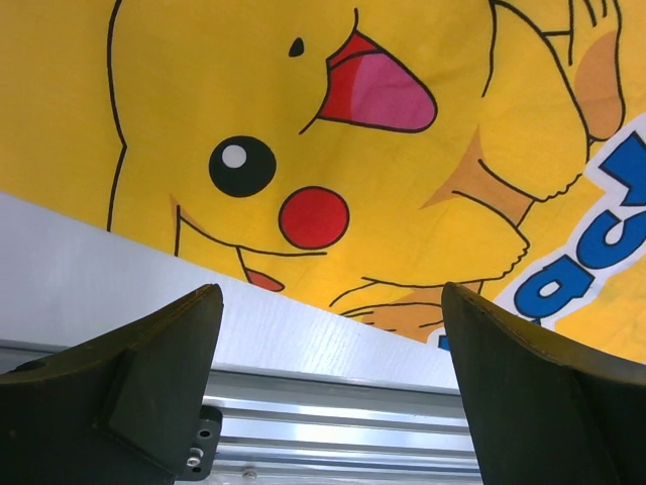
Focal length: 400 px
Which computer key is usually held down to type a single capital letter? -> The Shift key
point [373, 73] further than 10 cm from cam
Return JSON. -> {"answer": true}
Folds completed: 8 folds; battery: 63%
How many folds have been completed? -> 8 folds have been completed.
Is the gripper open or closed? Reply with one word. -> Open
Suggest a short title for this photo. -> Cartoon character on yellow
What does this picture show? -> Two dark gripper fingers are held over a yellow sheet printed with a Pikachu cartoon, lying on a pale surface with a metal rail along its edge.
